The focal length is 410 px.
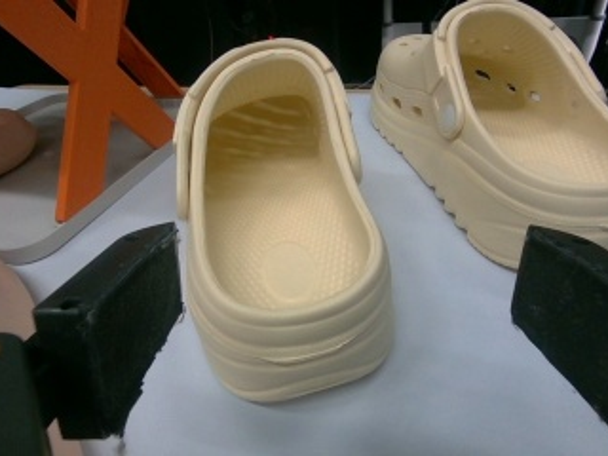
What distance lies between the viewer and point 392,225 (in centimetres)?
25.3

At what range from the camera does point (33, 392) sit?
53mm

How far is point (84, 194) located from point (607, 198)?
0.296 metres

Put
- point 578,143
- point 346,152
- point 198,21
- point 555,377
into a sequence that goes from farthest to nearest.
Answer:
point 198,21, point 578,143, point 346,152, point 555,377

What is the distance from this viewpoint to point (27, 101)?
20.56 inches

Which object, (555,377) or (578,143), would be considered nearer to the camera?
(555,377)

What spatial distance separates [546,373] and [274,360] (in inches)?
4.39

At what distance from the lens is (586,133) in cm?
23.5

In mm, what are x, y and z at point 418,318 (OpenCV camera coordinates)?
(54, 42, 194)

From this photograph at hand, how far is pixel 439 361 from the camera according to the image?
17.4 cm

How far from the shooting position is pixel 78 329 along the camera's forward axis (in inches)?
2.47

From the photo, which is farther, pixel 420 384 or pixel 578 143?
pixel 578 143

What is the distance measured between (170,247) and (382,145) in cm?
27.4

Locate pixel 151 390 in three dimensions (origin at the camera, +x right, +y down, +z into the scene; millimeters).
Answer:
(-65, 70, 176)

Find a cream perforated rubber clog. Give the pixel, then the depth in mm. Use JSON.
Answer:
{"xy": [287, 247], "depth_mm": 193}

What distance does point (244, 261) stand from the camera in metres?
0.187

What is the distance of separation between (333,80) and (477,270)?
124 mm

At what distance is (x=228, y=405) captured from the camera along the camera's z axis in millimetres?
168
